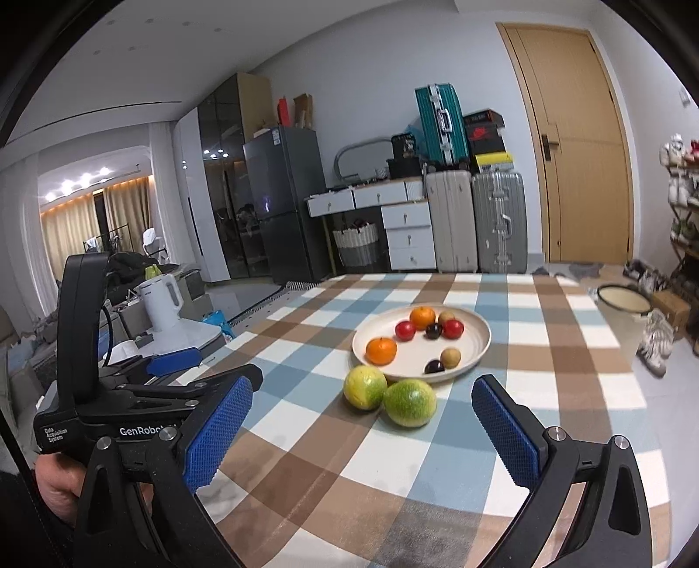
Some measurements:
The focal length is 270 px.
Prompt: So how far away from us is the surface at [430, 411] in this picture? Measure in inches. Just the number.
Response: 9.3

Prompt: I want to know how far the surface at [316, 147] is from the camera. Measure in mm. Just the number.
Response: 2260

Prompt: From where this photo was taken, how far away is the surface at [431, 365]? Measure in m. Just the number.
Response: 0.304

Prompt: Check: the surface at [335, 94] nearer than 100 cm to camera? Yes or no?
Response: no

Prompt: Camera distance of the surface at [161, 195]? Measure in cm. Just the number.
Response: 255.4

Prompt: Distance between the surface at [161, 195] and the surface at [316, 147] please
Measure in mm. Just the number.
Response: 2196

